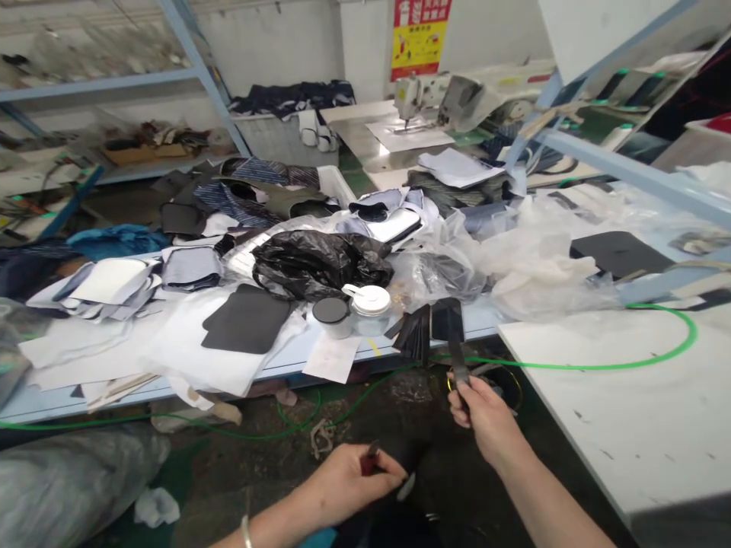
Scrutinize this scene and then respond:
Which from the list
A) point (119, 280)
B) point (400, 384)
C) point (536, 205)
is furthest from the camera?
point (400, 384)

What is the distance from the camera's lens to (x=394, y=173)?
1.017 m

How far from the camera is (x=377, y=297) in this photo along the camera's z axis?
1.451 ft

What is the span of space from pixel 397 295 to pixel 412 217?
261 millimetres

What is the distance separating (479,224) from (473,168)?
0.184 m

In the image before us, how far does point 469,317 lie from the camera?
62.7cm

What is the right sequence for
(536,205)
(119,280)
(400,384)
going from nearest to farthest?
(119,280)
(536,205)
(400,384)

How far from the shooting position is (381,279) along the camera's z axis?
52.6 centimetres

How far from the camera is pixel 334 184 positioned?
1.154m

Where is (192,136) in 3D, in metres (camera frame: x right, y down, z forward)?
(-1.923, -2.024, 2.581)

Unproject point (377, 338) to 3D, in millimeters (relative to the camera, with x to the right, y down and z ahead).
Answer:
(26, 206, 583)

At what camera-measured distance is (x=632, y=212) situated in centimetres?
85.8

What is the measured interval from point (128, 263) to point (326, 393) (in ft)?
3.458

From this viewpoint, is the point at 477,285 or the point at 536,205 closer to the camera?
the point at 477,285

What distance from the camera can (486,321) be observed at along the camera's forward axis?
61.2 centimetres

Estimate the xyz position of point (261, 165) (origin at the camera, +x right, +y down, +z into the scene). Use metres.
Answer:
(-0.462, -0.633, 1.045)

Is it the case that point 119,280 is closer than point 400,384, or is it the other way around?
point 119,280

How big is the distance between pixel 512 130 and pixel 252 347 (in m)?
1.304

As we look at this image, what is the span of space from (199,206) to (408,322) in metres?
0.969

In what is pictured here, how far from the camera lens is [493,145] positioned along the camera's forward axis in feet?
3.171

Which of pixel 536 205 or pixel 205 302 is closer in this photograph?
pixel 205 302

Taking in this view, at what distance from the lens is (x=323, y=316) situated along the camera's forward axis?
16.76 inches

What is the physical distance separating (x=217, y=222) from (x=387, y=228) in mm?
688
